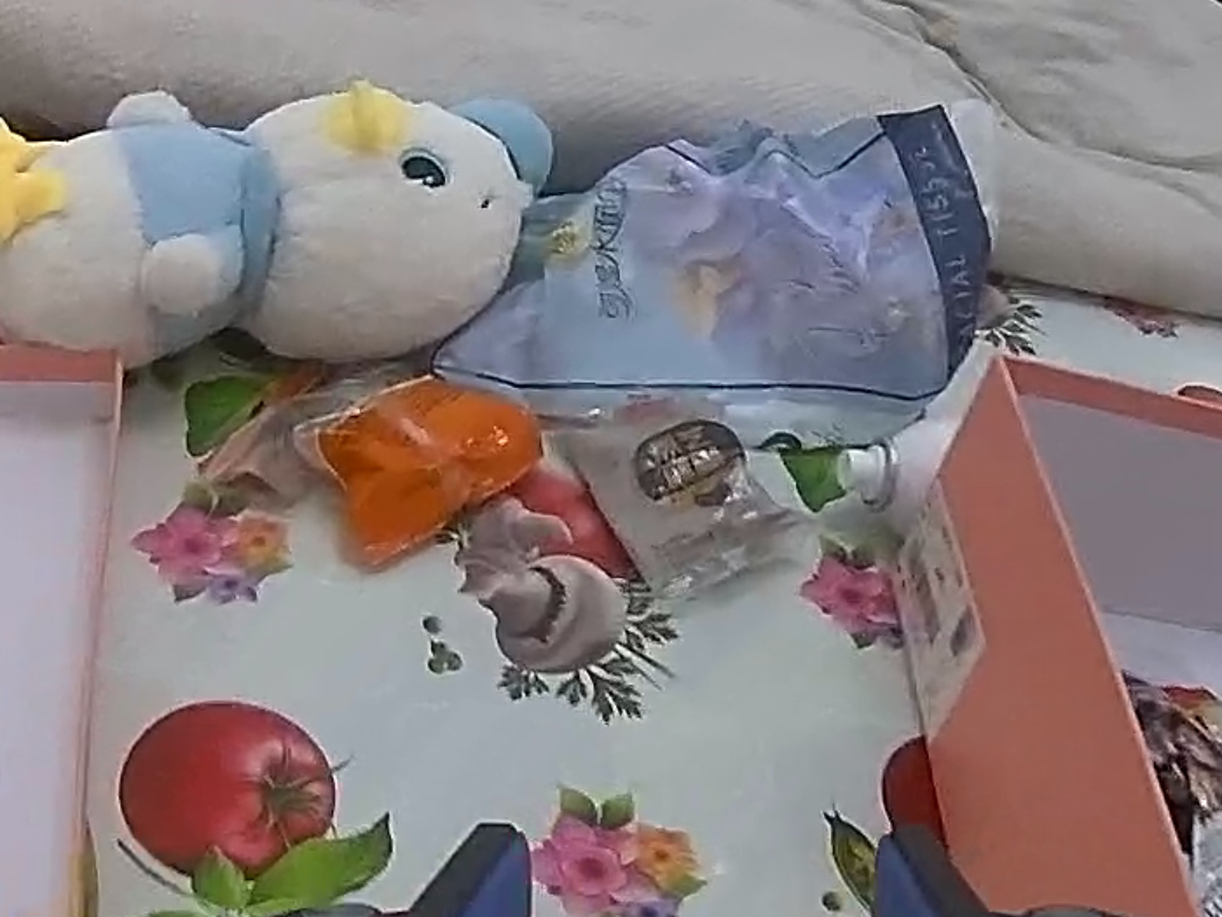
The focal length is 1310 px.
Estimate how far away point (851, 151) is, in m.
0.577
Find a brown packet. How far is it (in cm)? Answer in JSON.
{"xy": [700, 496], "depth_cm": 50.0}
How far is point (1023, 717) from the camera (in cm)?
39.8
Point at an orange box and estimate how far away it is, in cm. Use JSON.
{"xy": [1032, 610], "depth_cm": 40.4}
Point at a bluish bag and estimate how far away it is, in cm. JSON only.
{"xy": [762, 278], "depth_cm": 56.3}
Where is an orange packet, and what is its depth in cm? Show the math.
Position in the image: (430, 461)
Edge pixels: (398, 383), (458, 522)
Size in pixels = sqrt((458 - 398)^2 + (522 - 383)^2) = 151 px
Physical size: about 5.7 cm
Depth = focal length * physical size / size in pixels = 1310 * 5.7 / 151 = 49.5 cm
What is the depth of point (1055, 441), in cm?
49.0
